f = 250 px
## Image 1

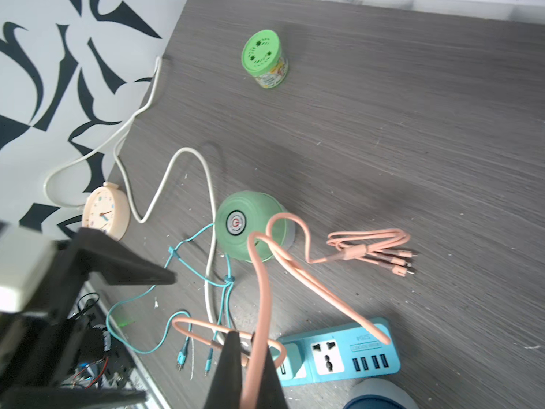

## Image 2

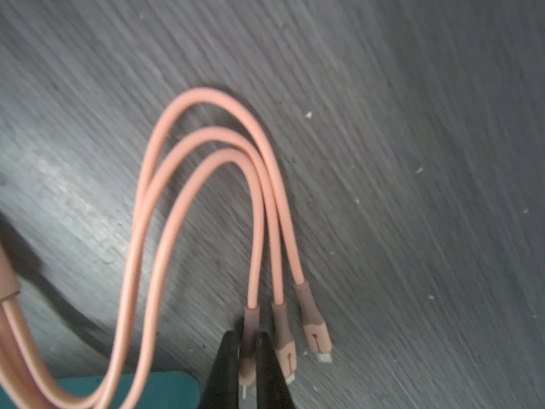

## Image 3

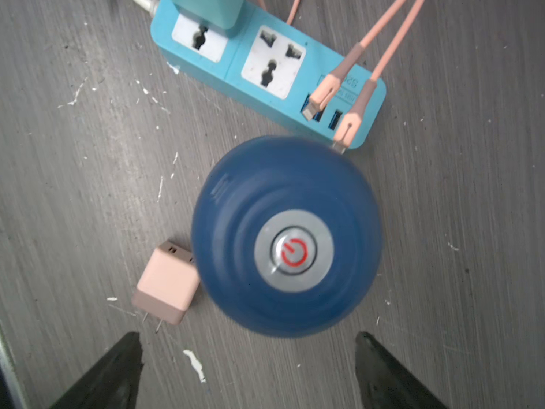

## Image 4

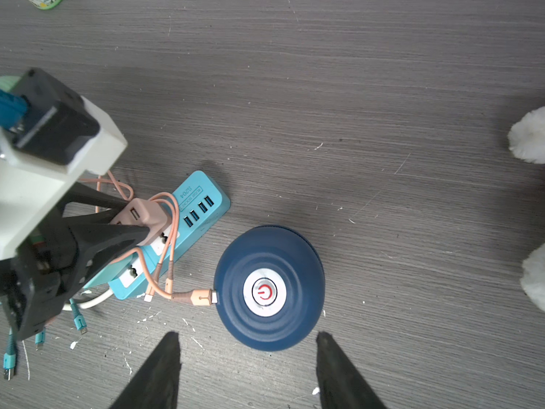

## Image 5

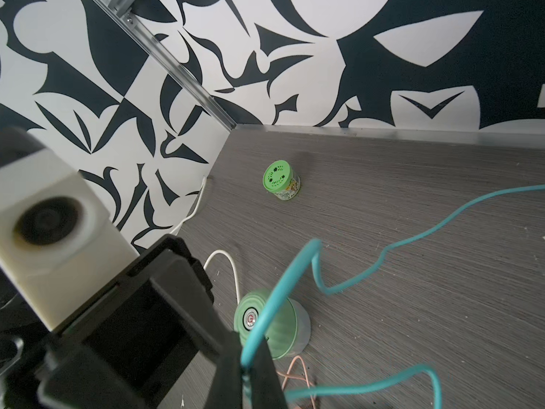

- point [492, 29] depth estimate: 11.1 inches
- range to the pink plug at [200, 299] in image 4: 6.8 inches
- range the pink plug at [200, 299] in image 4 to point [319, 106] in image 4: 9.4 inches
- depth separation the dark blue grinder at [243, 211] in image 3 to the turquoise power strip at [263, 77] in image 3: 2.9 inches
